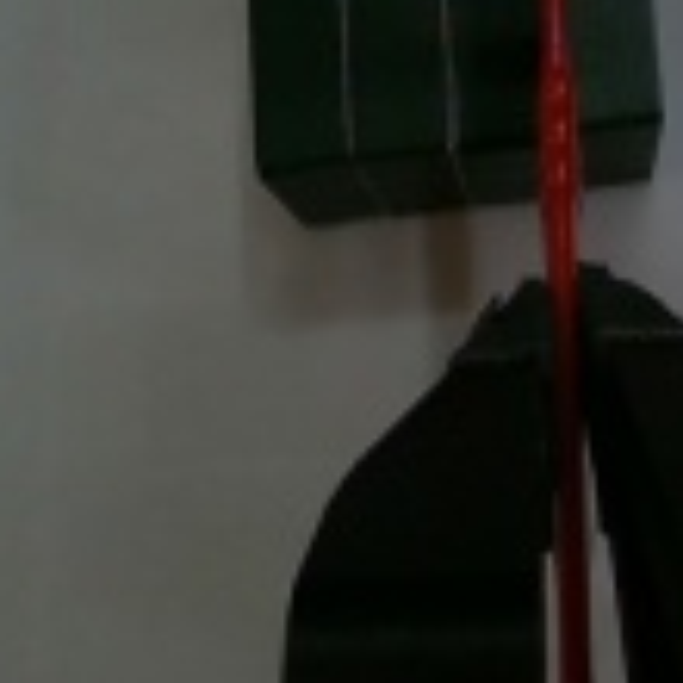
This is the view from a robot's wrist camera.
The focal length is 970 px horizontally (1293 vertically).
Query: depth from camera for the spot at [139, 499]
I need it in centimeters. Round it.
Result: 23 cm
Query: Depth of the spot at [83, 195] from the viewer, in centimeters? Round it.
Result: 24 cm
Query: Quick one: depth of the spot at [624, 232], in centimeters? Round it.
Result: 21 cm
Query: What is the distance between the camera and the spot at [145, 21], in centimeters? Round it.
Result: 25 cm
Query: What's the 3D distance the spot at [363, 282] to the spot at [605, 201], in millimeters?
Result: 57 mm
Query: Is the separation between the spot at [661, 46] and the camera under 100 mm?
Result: no
